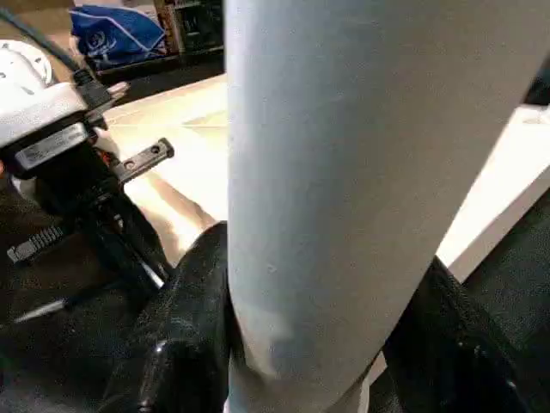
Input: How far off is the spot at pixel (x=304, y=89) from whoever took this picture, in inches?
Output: 1.6 inches
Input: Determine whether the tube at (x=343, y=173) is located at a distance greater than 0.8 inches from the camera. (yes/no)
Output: yes
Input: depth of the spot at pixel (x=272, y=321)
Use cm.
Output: 6.5 centimetres
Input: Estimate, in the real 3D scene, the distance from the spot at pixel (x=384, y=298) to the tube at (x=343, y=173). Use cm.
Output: 2.9 centimetres
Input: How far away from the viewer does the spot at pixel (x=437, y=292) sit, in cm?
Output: 7.1 centimetres
